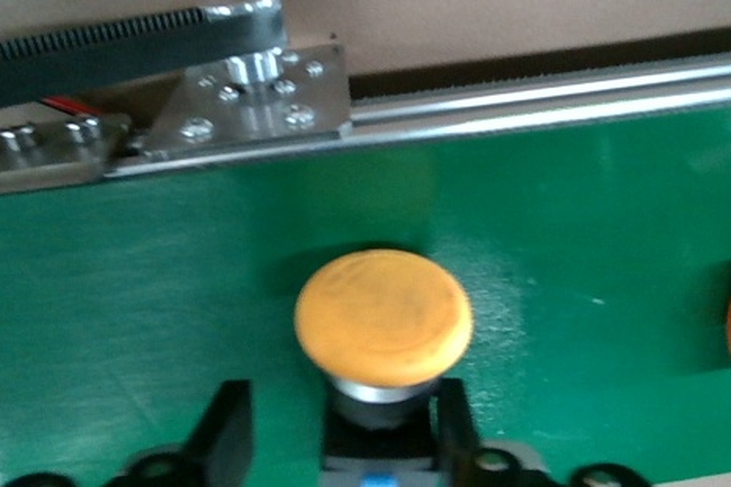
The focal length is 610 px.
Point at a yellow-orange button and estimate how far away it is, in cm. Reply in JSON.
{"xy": [382, 317], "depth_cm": 13.7}
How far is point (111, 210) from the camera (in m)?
0.140
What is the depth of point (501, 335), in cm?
17.1
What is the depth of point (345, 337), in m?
0.134
